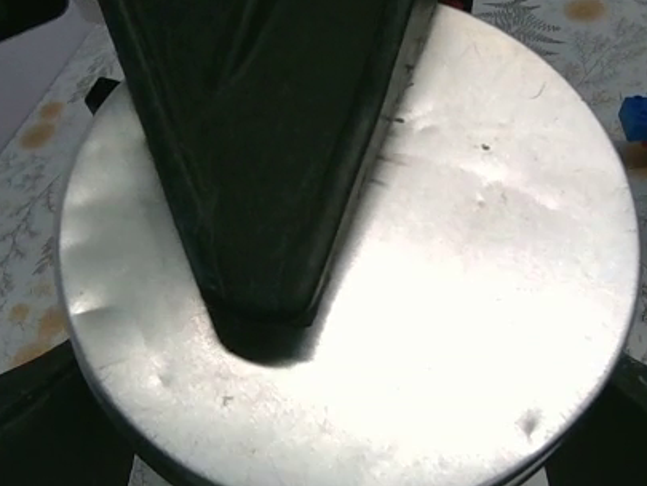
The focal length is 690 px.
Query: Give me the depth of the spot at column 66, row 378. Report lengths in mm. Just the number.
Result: 103
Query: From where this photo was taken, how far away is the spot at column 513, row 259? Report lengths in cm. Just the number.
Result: 9.2
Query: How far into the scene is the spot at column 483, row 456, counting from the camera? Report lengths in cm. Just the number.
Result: 8.2
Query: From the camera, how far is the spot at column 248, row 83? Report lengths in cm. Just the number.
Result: 9.1
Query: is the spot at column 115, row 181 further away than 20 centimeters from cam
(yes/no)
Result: No
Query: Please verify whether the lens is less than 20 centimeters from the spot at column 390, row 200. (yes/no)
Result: Yes
